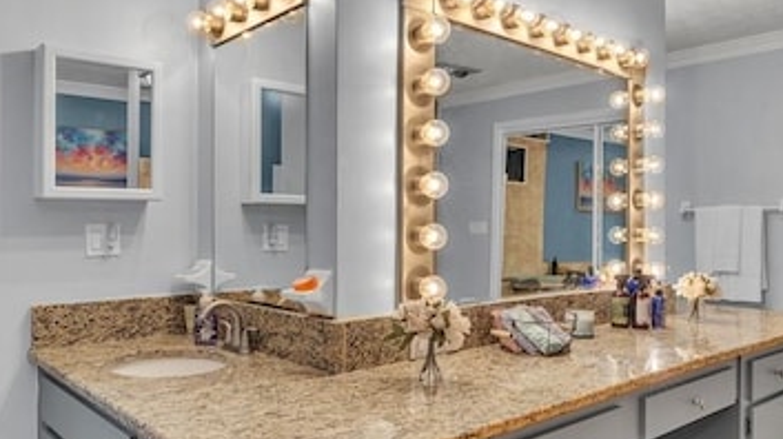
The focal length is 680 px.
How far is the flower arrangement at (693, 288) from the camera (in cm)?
288.5
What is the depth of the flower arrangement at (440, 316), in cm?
174.5
